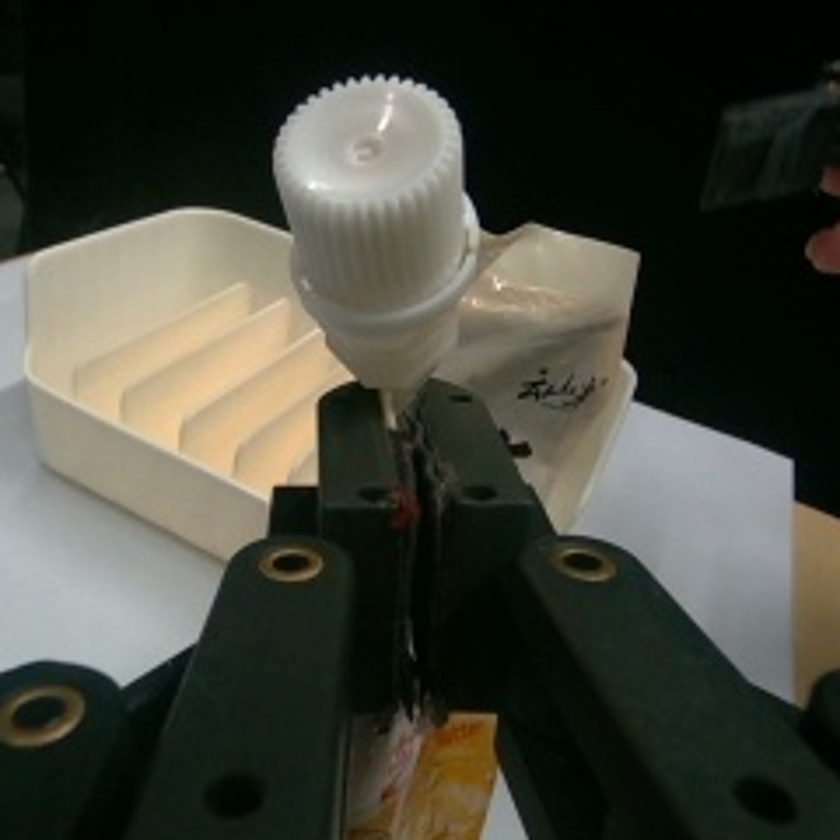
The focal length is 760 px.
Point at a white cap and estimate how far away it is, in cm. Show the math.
Position in the image: (379, 218)
Edge pixels: (295, 250), (474, 219)
Span in the image = √((474 - 295)² + (250 - 219)²) = 182 px
True span ≈ 2.0 cm
Distance from the camera = focal length × true span / span in the image = 760 × 2.0 / 182 = 8.4 cm
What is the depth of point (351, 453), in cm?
9.0
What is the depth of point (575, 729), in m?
0.060
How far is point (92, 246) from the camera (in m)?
0.335
